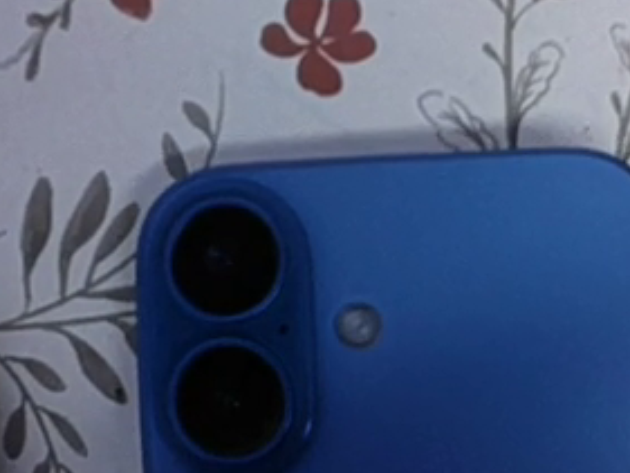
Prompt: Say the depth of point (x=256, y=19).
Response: 11.3 cm.

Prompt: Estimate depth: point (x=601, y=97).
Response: 10.7 cm.

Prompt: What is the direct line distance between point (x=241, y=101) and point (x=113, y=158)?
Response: 2.1 cm.

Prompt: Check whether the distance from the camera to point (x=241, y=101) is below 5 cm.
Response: No.

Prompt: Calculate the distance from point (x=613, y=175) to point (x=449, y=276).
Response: 2.5 cm.

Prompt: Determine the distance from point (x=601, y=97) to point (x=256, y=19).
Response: 5.3 cm.

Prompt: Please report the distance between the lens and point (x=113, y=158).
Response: 11.1 cm.

